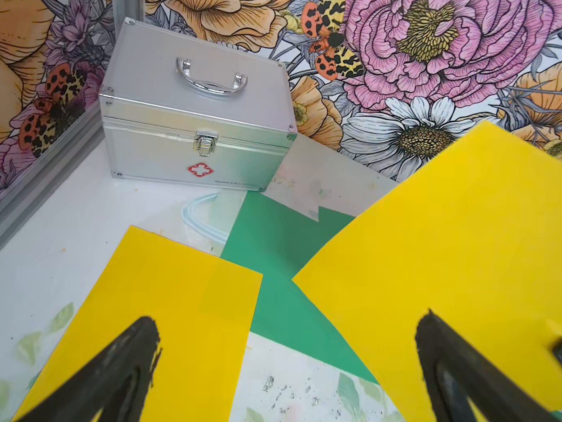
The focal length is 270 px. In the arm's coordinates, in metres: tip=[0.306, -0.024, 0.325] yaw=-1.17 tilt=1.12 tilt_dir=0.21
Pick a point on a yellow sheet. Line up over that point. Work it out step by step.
Yellow sheet: pixel (499, 241)
Where the gripper would land: (195, 370)
Gap right in the picture: about 0.180 m
Gap up in the picture: about 0.069 m
Picture right, in the arm's axes = (cos(yaw), sin(yaw)) = (cos(-1.17), sin(-1.17)) = (0.390, -0.921)
Picture up, in the arm's axes = (-sin(yaw), cos(yaw)) = (0.921, 0.390)
Move = gap right * picture right + gap up * picture up = 0.180 * (0.390, -0.921) + 0.069 * (0.921, 0.390) = (0.134, -0.139) m
New position = tip + move = (0.306, -0.024) + (0.134, -0.139) = (0.440, -0.163) m
Distance to move = sqrt(0.134^2 + (-0.139)^2) = 0.193 m
Lined up before moving (within 0.02 m)? 0.193 >= 0.02, so no
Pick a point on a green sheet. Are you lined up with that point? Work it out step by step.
Green sheet: pixel (273, 241)
Where the gripper would land: (195, 370)
Gap right in the picture: about 0.096 m
Gap up in the picture: about 0.175 m
Picture right, in the arm's axes = (cos(yaw), sin(yaw)) = (cos(-1.17), sin(-1.17)) = (0.390, -0.921)
Picture up, in the arm's axes = (-sin(yaw), cos(yaw)) = (0.921, 0.390)
Move = gap right * picture right + gap up * picture up = 0.096 * (0.390, -0.921) + 0.175 * (0.921, 0.390) = (0.199, -0.020) m
New position = tip + move = (0.306, -0.024) + (0.199, -0.020) = (0.505, -0.044) m
Distance to move = sqrt(0.199^2 + (-0.020)^2) = 0.200 m
Lined up (within 0.02 m)? 0.200 >= 0.02, so no
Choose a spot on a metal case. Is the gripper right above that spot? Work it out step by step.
Metal case: pixel (190, 130)
Where the gripper would land: (195, 370)
Gap right in the picture: about -0.067 m
Gap up in the picture: about 0.245 m
Picture right, in the arm's axes = (cos(yaw), sin(yaw)) = (cos(-1.17), sin(-1.17)) = (0.390, -0.921)
Picture up, in the arm's axes = (-sin(yaw), cos(yaw)) = (0.921, 0.390)
Move = gap right * picture right + gap up * picture up = -0.067 * (0.390, -0.921) + 0.245 * (0.921, 0.390) = (0.200, 0.157) m
New position = tip + move = (0.306, -0.024) + (0.200, 0.157) = (0.506, 0.133) m
Distance to move = sqrt(0.200^2 + 0.157^2) = 0.254 m
Lined up (within 0.02 m)? 0.254 >= 0.02, so no
